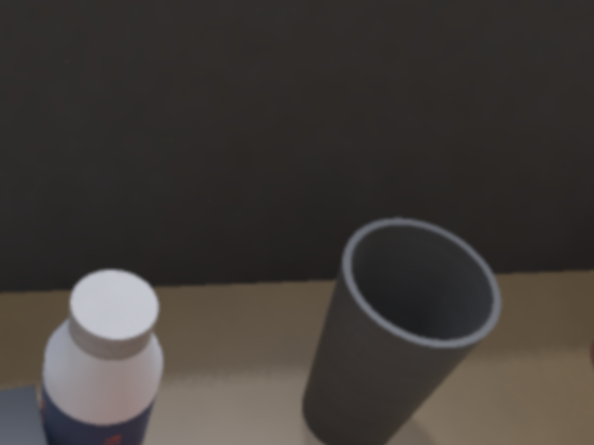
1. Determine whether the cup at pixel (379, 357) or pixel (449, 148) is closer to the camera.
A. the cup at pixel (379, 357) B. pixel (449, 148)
A
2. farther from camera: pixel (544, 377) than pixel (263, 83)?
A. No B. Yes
B
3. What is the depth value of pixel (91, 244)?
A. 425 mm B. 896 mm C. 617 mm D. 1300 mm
A
